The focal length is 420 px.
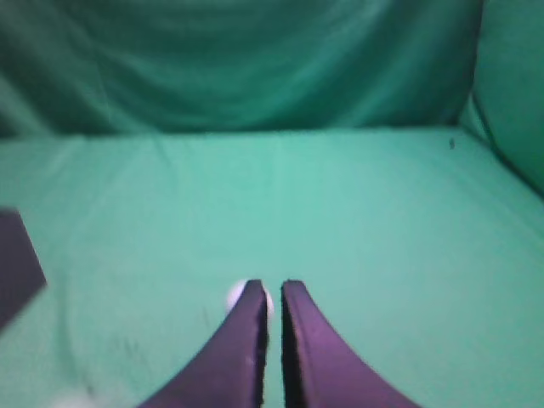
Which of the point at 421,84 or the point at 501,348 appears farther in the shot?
the point at 421,84

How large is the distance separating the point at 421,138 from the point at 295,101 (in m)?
0.203

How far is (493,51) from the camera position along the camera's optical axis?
0.550 meters

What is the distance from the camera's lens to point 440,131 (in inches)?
26.17

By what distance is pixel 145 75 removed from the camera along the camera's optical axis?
0.637 metres

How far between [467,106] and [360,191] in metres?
0.248

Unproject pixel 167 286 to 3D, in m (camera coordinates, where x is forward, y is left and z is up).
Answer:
(0.399, 0.101, -0.093)

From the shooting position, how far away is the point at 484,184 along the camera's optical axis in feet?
1.698

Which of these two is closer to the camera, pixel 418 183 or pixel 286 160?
pixel 418 183

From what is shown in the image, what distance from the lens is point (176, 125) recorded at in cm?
68.1

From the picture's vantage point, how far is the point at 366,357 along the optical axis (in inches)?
12.44

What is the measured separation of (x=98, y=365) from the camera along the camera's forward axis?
1.077 feet

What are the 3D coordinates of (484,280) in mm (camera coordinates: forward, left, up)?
(377, -189, -82)

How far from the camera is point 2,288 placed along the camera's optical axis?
1.223 feet

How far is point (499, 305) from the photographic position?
0.350 m

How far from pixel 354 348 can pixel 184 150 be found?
0.444m

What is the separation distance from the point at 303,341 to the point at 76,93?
2.220 feet

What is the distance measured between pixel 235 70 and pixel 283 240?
30.3cm

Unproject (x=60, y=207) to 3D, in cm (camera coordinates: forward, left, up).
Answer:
(54.3, 27.5, -2.5)

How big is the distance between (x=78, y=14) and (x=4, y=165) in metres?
0.268

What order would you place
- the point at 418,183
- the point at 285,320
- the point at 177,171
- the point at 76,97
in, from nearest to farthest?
the point at 285,320 < the point at 418,183 < the point at 177,171 < the point at 76,97

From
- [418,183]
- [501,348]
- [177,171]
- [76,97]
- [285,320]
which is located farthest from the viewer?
[76,97]

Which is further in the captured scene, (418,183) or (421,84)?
(421,84)
